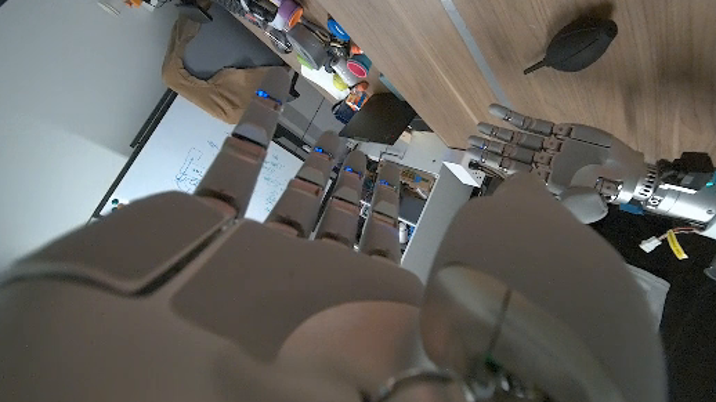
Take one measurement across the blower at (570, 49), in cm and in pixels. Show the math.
Real size ≈ 5.2 cm
Opposite edges: (555, 34), (587, 66)
Size in the image = sqrt((587 - 555)^2 + (66 - 34)^2) = 45 px
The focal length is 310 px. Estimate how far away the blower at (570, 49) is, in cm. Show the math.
Distance from the camera = focal length * real size / size in the image = 310 * 5.2 / 45 = 35.8 cm
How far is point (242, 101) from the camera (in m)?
1.76
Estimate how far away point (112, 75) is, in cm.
171.2
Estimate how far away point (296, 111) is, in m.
2.31
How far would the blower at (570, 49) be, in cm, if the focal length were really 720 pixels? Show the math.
Distance from the camera = focal length * real size / size in the image = 720 * 5.2 / 45 = 83.2 cm
